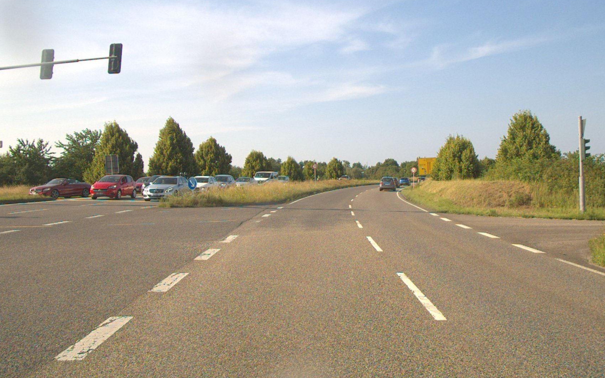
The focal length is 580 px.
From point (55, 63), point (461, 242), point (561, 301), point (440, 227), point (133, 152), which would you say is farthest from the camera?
point (133, 152)

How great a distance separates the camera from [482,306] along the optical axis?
6905 millimetres

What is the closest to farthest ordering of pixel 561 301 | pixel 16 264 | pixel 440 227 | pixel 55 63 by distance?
pixel 561 301, pixel 16 264, pixel 440 227, pixel 55 63

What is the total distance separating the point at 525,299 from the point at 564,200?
22635 millimetres

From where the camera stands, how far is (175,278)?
8.73 m

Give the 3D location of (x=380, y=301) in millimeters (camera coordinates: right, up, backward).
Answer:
(970, -1330, -7167)

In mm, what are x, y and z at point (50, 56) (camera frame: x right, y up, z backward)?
(-12420, 6245, -28688)

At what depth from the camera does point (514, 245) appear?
13806 millimetres

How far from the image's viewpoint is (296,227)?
1781 cm

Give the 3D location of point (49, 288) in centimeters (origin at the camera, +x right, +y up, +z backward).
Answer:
(-339, -127, -785)

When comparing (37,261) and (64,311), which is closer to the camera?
(64,311)

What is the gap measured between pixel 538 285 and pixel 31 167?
7508 cm

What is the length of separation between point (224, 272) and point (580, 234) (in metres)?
11.5

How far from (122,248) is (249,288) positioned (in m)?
5.33

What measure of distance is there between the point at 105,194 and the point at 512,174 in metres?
24.1

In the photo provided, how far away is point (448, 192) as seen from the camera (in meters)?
38.2

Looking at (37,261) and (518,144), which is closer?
(37,261)

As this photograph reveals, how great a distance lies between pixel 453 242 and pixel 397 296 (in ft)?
23.0

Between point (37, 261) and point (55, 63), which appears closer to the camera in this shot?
point (37, 261)

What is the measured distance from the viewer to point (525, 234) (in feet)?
54.2

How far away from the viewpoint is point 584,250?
43.2 feet

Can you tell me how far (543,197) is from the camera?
2857 centimetres

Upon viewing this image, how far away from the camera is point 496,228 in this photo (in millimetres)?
18493
